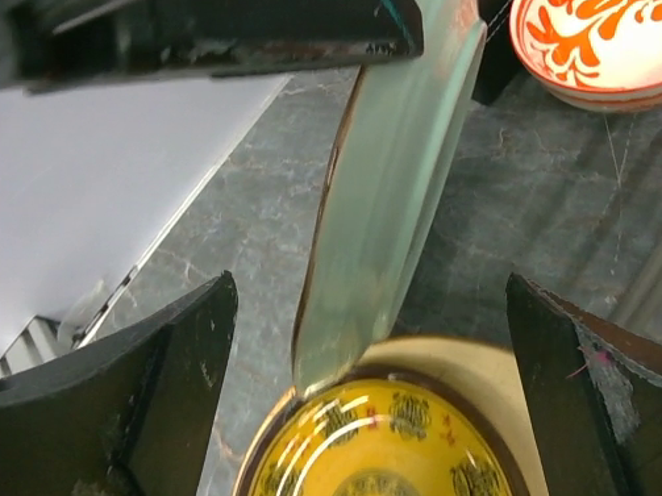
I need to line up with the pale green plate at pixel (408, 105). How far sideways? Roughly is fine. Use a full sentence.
Taken left-right from the claw, the pale green plate is located 0.01 meters right.
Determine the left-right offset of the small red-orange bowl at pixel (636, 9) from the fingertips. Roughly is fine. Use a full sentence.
The horizontal offset in the image from the tool tip to the small red-orange bowl is 0.15 meters right.
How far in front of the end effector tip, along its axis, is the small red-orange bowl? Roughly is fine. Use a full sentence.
Only counting the approach direction, the small red-orange bowl is forward of the fingertip plane by 0.20 meters.
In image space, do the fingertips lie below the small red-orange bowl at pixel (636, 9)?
Yes.
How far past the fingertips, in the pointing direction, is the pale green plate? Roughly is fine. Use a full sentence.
For the fingertips to be even with the pale green plate, the arm must advance 0.03 meters.
